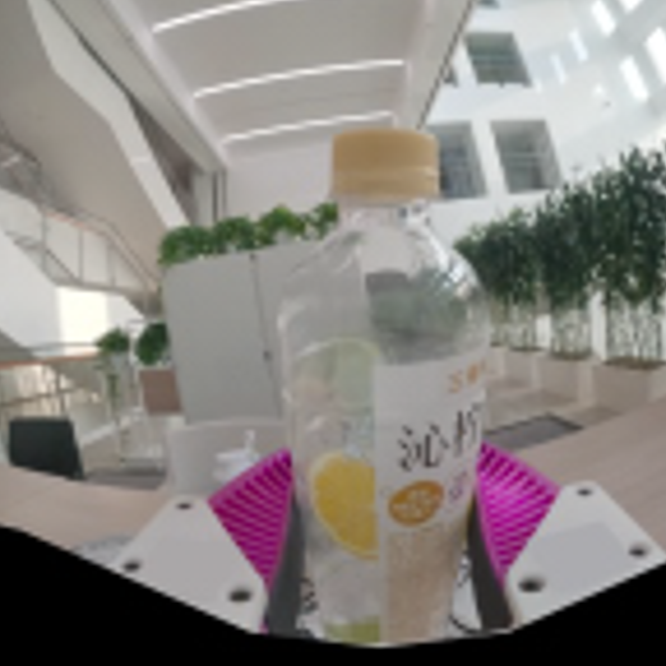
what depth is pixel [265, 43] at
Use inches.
221.0 in from the camera.
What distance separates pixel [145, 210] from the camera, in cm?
Close to 686.1 cm.
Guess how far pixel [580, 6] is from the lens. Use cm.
Depth: 561.9 cm.
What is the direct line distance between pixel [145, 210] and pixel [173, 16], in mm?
They're about 3624 mm apart.
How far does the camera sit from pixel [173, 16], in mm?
Looks like 4439 mm.
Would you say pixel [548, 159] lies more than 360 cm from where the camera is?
Yep
